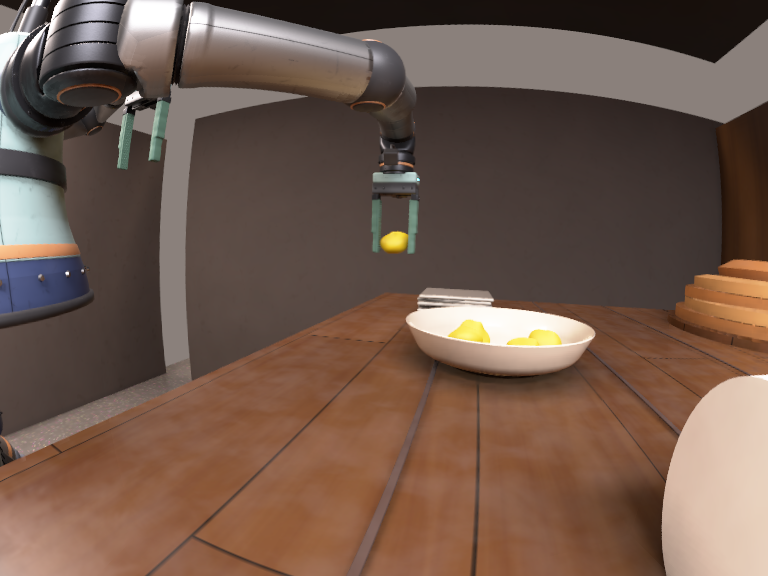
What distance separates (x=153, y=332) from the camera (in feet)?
7.199

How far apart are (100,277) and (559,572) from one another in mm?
2415

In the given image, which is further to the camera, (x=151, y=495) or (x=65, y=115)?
(x=65, y=115)

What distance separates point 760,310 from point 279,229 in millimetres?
2061

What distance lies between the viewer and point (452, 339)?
1.241 feet

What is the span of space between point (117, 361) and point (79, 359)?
12.06 inches

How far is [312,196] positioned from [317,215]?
11.0 centimetres

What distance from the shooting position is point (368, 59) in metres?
0.327

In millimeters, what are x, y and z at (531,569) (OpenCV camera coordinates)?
(71, 136, 129)

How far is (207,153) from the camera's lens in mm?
2044

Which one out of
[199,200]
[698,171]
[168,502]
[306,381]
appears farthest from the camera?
[199,200]

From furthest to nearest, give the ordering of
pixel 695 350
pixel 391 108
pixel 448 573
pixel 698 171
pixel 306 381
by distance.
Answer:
pixel 698 171, pixel 695 350, pixel 391 108, pixel 306 381, pixel 448 573

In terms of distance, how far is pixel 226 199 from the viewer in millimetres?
2033

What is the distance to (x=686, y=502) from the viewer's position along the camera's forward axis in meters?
0.107

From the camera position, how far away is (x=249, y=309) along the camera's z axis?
2058 millimetres

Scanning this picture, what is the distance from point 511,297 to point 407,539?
5.456ft

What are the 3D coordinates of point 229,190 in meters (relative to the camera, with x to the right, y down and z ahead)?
(-0.937, -0.591, 2.022)

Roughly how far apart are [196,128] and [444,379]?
241.4 cm

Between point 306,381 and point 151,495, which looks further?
point 306,381

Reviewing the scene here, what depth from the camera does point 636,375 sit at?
396mm

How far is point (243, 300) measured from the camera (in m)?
2.063

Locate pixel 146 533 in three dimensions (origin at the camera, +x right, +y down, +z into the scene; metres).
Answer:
(-0.124, 0.128, 0.131)

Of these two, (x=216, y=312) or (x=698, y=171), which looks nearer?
(x=698, y=171)
